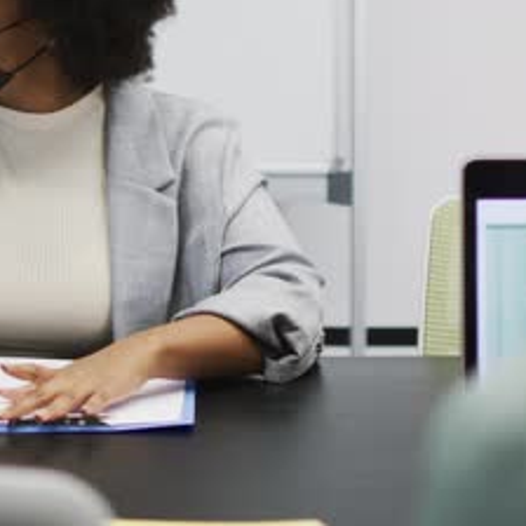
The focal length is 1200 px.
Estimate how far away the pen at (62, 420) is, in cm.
104.6
